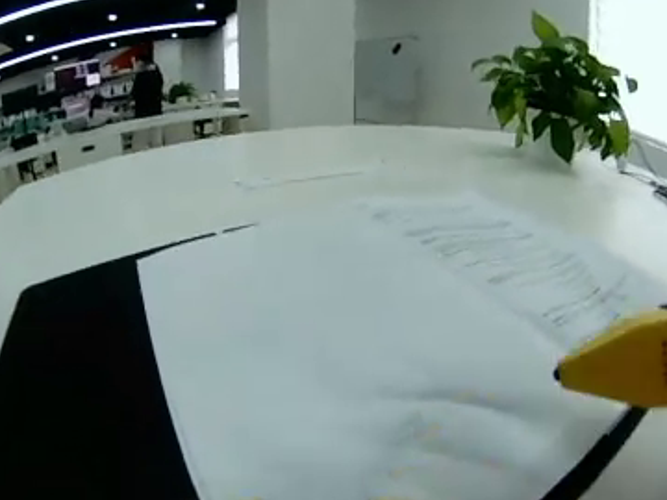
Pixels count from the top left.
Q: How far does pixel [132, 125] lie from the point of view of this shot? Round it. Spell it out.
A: Seven feet
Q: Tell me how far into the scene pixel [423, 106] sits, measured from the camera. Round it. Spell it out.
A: Eleven feet
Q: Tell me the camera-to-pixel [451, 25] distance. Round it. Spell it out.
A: Nine feet
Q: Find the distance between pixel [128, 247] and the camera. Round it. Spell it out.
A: One foot
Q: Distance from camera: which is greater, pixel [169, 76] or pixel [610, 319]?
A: Pixel [169, 76]
